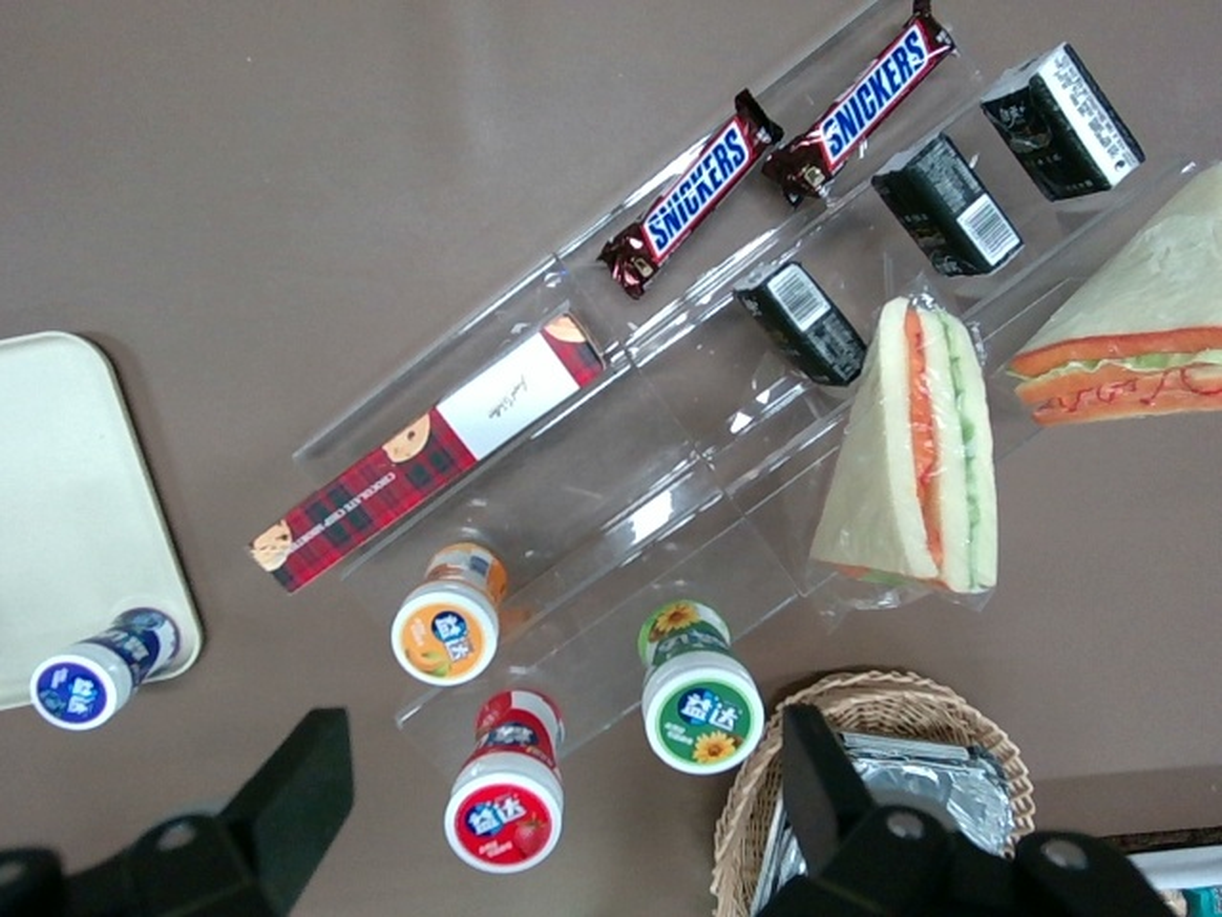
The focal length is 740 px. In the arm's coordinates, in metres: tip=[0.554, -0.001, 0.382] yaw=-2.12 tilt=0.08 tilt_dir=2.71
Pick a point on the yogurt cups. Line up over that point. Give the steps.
Yogurt cups: pixel (703, 709)
Spot straight below the gripper: (602, 422)
Gap right in the picture ~ 0.046 m
Gap up in the picture ~ -0.097 m
Picture right, in the arm's axes = (cos(yaw), sin(yaw)) = (cos(-2.12), sin(-2.12)) = (-0.522, -0.853)
Picture up, in the arm's axes = (-sin(yaw), cos(yaw)) = (0.853, -0.522)
Move = gap right * picture right + gap up * picture up = 0.046 * (-0.522, -0.853) + (-0.097) * (0.853, -0.522) = (-0.107, 0.011) m
Goal = tip + move = (0.554, -0.001) + (-0.107, 0.011) = (0.447, 0.010) m
Distance to move = sqrt((-0.107)**2 + 0.011**2) = 0.108 m
Lined up already (within 0.02 m)? 0.108 >= 0.02, so no
